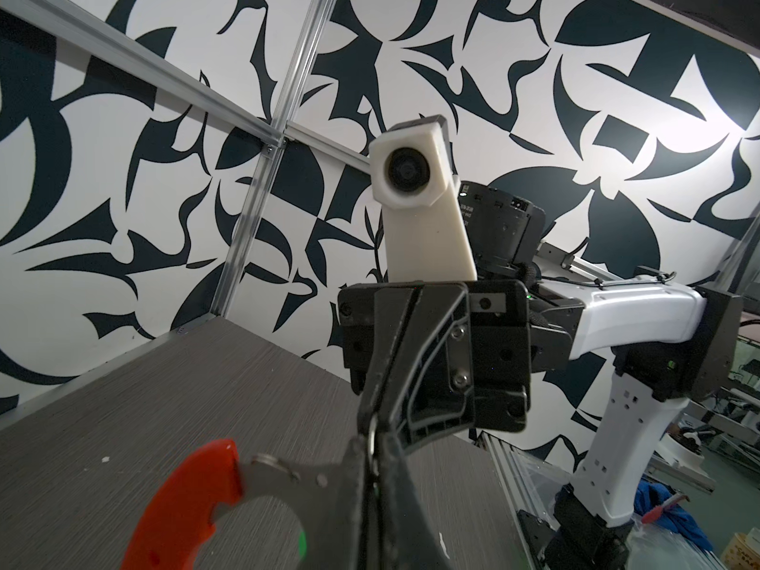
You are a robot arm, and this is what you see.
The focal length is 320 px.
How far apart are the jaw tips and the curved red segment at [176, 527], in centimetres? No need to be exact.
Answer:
6
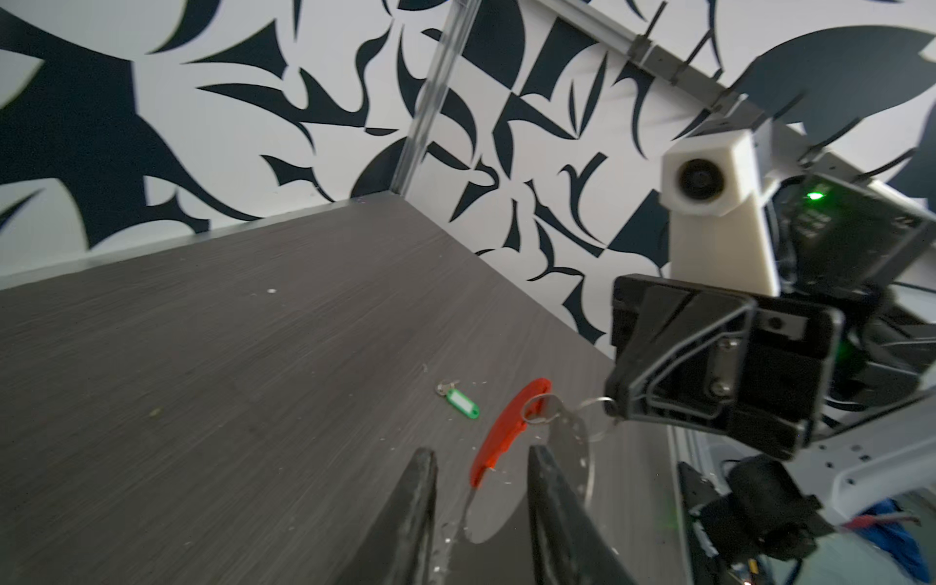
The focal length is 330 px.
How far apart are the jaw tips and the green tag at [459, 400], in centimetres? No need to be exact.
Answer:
34
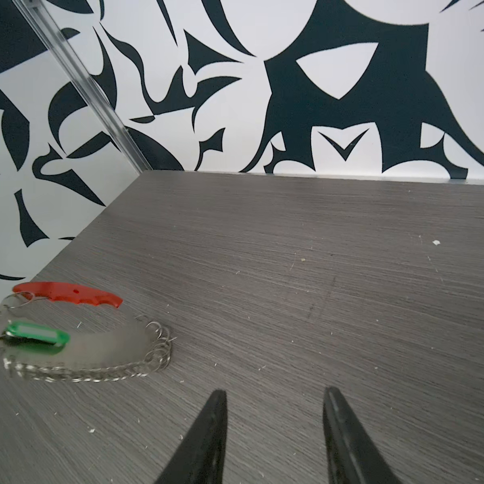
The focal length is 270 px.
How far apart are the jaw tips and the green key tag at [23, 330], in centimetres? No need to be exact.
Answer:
26
